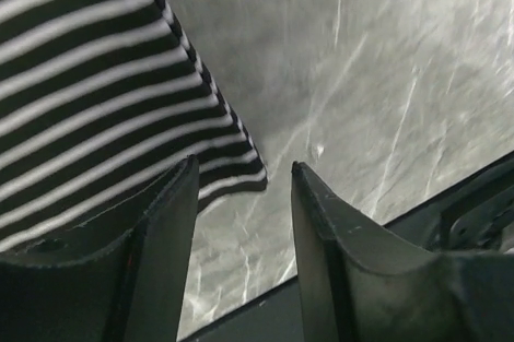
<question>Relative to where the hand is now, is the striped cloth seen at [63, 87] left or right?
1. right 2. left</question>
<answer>2</answer>
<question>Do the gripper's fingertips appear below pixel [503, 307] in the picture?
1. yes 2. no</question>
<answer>2</answer>
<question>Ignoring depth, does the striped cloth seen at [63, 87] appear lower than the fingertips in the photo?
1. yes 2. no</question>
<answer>2</answer>
